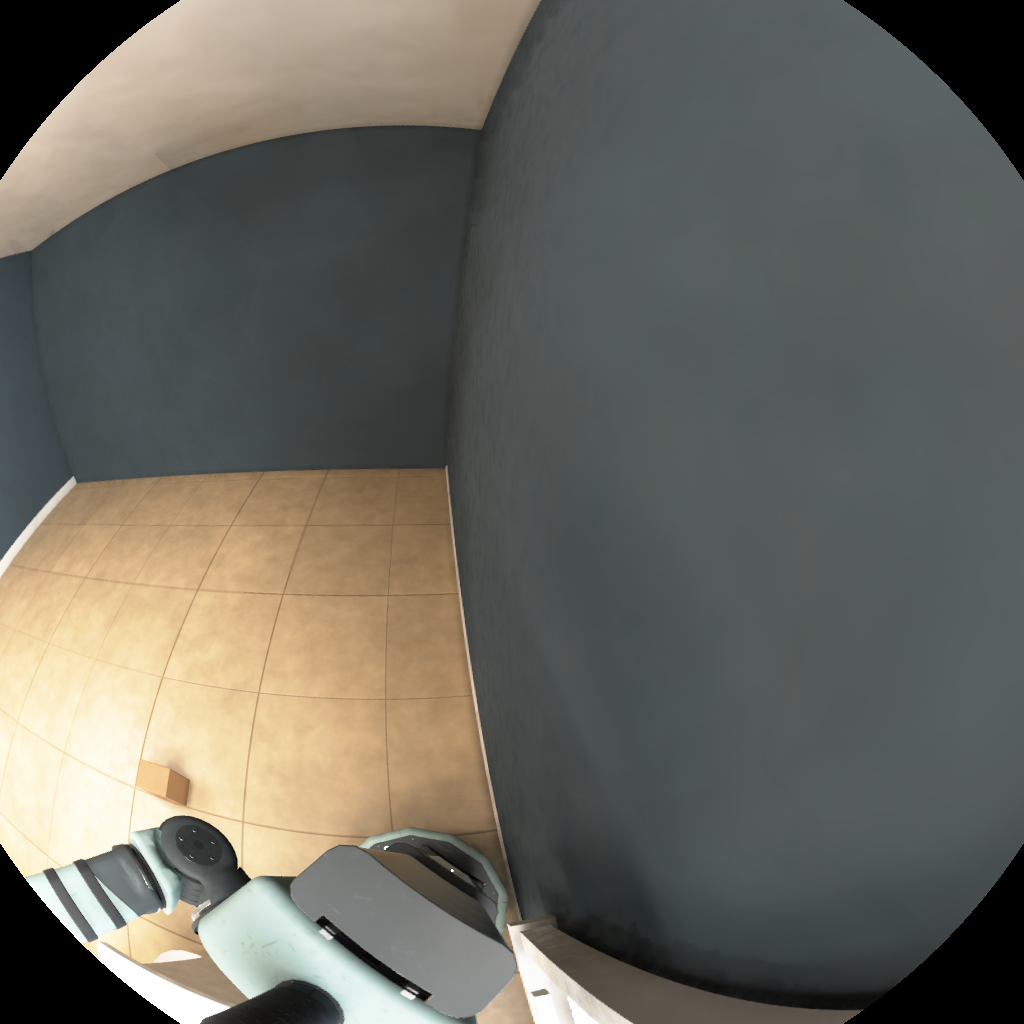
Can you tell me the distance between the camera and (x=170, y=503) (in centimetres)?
212.2

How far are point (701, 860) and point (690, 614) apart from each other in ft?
0.66

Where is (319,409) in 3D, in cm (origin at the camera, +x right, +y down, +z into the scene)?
(-148.5, -79.1, 249.5)

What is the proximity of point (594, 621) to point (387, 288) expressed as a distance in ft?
8.39

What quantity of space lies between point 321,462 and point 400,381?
968 millimetres

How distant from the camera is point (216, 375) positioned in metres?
2.08

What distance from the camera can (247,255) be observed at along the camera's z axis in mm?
1645

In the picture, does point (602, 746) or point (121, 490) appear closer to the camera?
point (602, 746)

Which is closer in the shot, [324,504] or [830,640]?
[830,640]

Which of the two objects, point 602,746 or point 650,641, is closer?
point 650,641

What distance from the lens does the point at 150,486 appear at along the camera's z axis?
7.332 ft

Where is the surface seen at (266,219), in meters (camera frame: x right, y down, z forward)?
(-1.675, -1.995, 1.534)

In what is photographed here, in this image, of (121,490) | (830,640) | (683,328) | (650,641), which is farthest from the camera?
(121,490)

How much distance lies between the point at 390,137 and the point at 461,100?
0.64 metres

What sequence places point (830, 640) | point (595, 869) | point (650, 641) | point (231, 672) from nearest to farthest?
point (830, 640), point (650, 641), point (595, 869), point (231, 672)

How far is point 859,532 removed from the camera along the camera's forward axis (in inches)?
4.28

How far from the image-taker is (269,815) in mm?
840

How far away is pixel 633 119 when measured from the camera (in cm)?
20.5

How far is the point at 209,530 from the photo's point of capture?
1996 millimetres

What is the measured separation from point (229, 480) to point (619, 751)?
3384mm

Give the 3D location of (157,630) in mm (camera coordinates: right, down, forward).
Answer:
(-1985, 663, 1295)

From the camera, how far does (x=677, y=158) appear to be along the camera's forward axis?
17.4cm

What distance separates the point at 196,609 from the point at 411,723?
1417 millimetres
